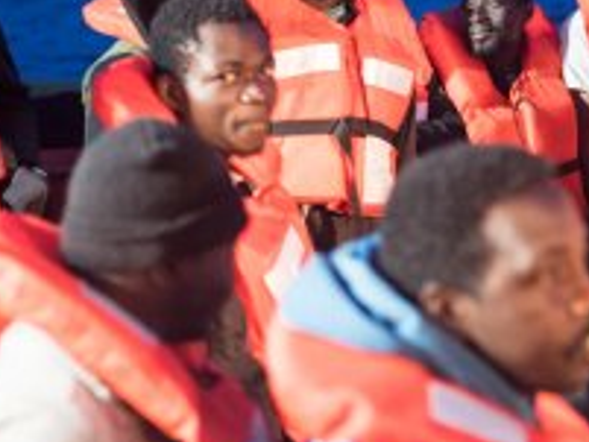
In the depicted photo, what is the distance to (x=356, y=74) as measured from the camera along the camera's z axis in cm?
312

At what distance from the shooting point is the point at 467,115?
3546mm

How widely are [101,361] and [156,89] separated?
3.51 ft

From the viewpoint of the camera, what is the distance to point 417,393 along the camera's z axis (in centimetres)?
144

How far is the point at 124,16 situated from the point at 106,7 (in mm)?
151

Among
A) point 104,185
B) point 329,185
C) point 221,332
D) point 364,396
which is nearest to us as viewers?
point 364,396

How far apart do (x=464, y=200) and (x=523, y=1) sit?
7.78 feet

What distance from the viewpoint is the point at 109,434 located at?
160 centimetres

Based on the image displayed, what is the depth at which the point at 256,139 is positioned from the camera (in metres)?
2.52

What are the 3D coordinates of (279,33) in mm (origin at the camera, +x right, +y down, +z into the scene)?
(-31, -397, 3118)

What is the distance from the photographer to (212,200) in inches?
69.4

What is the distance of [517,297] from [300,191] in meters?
1.55

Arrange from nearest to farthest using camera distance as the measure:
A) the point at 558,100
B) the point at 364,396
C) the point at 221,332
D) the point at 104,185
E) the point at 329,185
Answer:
the point at 364,396
the point at 104,185
the point at 221,332
the point at 329,185
the point at 558,100

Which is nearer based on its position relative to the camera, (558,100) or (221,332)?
(221,332)

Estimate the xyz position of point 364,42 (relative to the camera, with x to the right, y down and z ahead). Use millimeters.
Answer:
(151, -384, 3170)

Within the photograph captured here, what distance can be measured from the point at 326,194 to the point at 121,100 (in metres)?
0.64

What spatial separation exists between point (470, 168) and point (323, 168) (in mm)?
1531

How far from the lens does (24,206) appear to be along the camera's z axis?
394cm

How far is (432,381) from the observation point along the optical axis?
1463 millimetres

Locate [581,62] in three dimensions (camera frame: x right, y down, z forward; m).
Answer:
(0.77, -0.42, 3.94)

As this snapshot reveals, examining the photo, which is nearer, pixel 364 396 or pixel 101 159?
pixel 364 396

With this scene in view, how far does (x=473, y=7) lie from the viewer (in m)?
3.80

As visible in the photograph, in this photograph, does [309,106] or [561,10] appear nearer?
[309,106]
